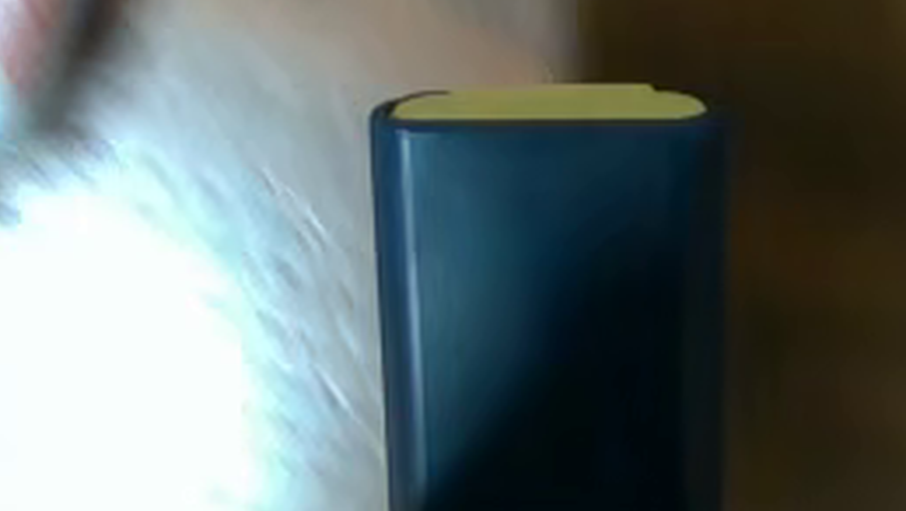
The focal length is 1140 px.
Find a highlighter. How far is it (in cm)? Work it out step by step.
Location: (550, 187)
Opposite edges: (390, 463), (722, 463)
Apparent span = 722 − 390 = 332 px
Physical span ≈ 2.2 cm
Depth = focal length × physical span ÷ apparent span = 1140 × 2.2 ÷ 332 = 7.6 cm
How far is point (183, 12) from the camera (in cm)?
10.3
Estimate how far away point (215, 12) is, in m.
0.103
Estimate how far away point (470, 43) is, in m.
0.103
